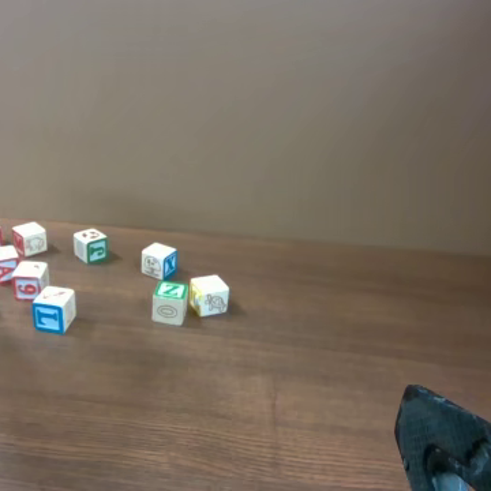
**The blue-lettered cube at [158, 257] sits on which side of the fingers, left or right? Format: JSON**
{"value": "left"}

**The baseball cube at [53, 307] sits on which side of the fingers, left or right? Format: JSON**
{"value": "left"}

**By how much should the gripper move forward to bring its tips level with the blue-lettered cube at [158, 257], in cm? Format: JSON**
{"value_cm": 38.2}

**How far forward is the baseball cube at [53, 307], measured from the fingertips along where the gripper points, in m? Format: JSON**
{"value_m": 0.271}

